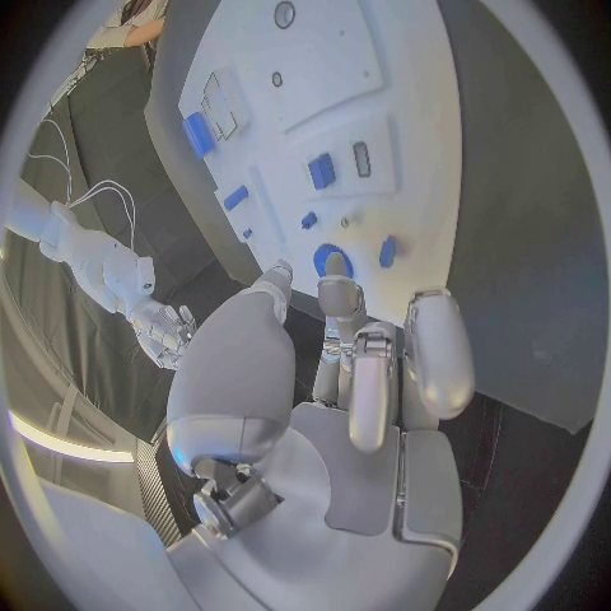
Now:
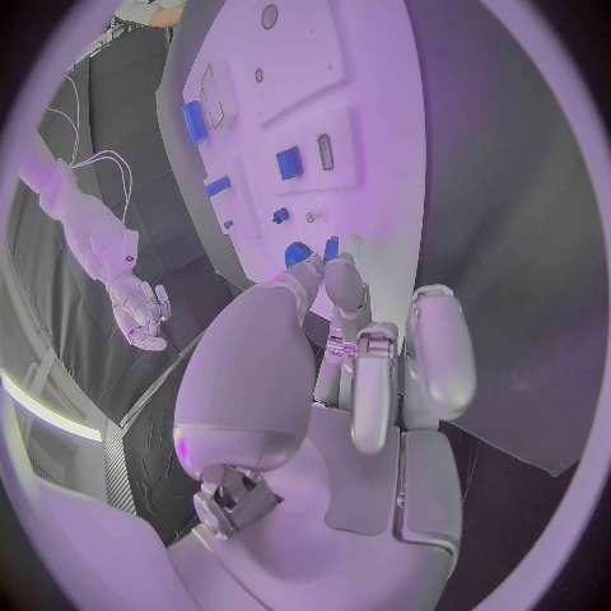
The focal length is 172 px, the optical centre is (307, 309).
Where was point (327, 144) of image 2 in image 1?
[364, 152]
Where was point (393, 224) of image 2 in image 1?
[430, 226]
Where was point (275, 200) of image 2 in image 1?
[303, 206]
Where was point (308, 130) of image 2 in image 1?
[341, 138]
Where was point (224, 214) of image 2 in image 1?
[242, 224]
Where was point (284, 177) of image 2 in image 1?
[318, 186]
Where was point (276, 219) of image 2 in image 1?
[305, 225]
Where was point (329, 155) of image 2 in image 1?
[365, 163]
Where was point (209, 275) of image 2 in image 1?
[224, 282]
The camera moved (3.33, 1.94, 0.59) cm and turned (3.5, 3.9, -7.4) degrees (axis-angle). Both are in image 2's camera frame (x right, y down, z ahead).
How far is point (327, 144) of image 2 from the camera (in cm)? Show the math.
Match in image 1: (364, 152)
Lens distortion: too large to triangulate
Depth ≈ 11.5 cm
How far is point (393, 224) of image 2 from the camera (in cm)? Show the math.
Match in image 1: (430, 226)
Lens distortion: too large to triangulate
Depth ≈ 12.5 cm
